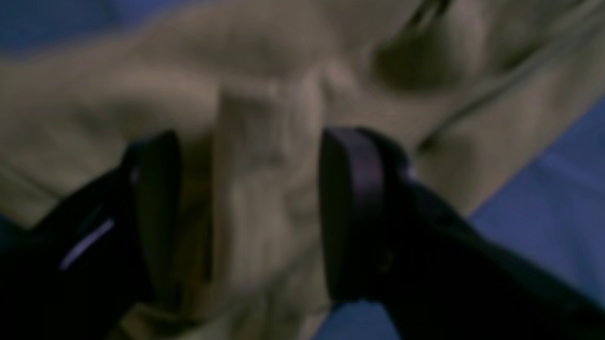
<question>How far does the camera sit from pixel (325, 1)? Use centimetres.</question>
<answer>Approximately 17.5 cm.</answer>
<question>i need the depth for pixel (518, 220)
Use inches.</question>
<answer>That's 8.7 in.</answer>
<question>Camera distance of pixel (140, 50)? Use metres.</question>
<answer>The depth is 0.151 m.</answer>
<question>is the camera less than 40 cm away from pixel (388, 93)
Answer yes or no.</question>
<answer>yes</answer>
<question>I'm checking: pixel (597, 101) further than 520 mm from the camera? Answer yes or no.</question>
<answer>no</answer>
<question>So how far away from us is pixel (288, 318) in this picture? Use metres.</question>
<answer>Around 0.168 m.</answer>
